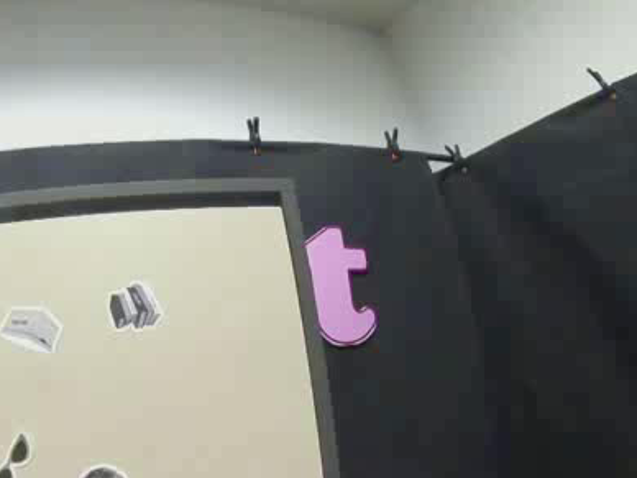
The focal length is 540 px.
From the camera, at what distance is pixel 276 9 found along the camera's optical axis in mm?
1969

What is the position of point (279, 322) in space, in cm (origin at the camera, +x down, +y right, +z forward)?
(7.5, -3.0, 41.8)

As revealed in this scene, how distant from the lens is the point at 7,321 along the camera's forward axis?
0.34 metres

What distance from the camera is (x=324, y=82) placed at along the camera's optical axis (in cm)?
178.7

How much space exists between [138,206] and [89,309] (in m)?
0.10

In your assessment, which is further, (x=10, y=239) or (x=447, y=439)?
(x=447, y=439)

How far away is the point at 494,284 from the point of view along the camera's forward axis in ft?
3.96

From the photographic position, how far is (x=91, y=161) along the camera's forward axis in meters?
0.94

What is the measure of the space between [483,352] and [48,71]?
145.1cm

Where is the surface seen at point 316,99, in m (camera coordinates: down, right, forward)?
(-0.530, 0.010, 1.726)

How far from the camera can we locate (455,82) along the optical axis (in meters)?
1.77

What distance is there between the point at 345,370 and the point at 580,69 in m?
1.16

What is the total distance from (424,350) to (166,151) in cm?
73.9

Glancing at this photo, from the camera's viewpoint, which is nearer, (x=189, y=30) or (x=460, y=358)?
(x=460, y=358)

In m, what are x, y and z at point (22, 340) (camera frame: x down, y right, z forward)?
(0.075, -0.210, 0.336)

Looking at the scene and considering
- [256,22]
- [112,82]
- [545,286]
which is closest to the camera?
[545,286]

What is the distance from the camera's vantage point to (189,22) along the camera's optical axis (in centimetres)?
170.4

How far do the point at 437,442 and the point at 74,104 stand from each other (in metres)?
1.35

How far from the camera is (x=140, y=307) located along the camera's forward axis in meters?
0.38

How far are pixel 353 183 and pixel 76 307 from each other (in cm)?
102.7

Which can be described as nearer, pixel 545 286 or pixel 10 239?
pixel 10 239

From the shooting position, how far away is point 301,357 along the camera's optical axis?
413 millimetres

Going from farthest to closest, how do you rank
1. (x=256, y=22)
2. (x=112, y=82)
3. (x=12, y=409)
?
(x=256, y=22) > (x=112, y=82) > (x=12, y=409)
